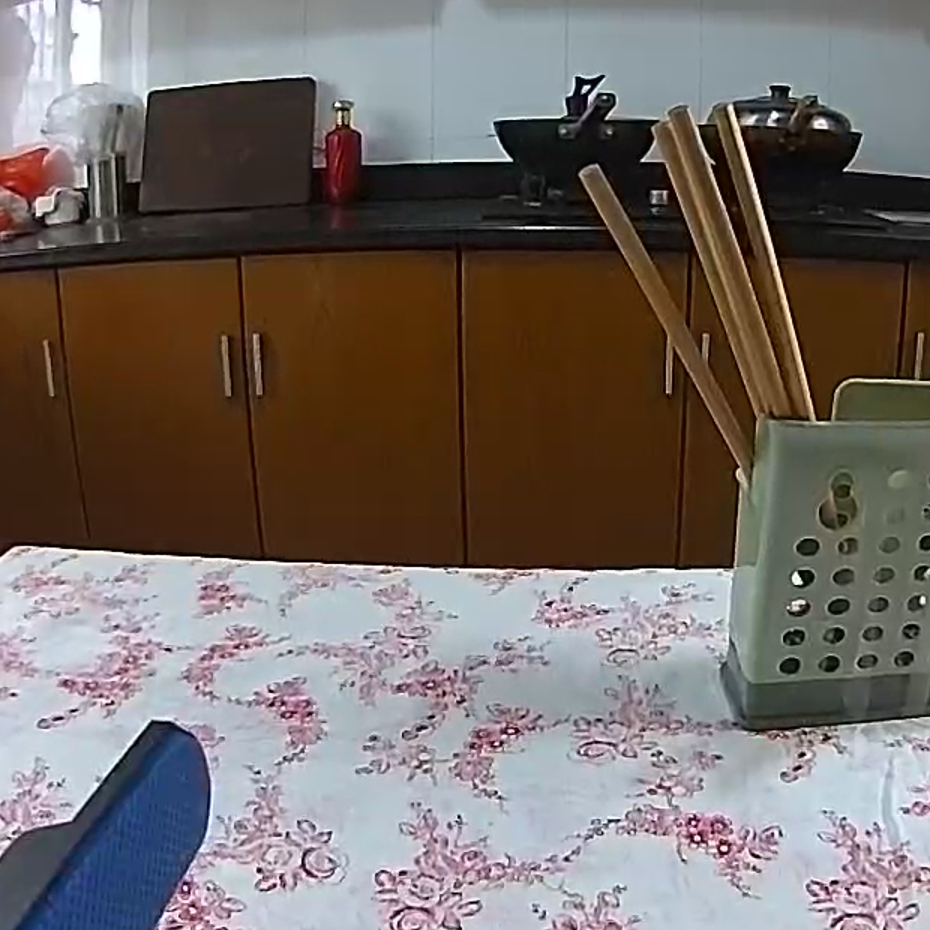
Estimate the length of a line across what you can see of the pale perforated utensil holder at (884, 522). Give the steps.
Physical size ≈ 15.0 cm
Edges: (874, 718), (906, 381)
Size in pixels = √((906 - 874)² + (718 - 381)²) = 339 px
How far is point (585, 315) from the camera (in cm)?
147.1
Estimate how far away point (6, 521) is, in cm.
155.6
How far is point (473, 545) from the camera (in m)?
1.593
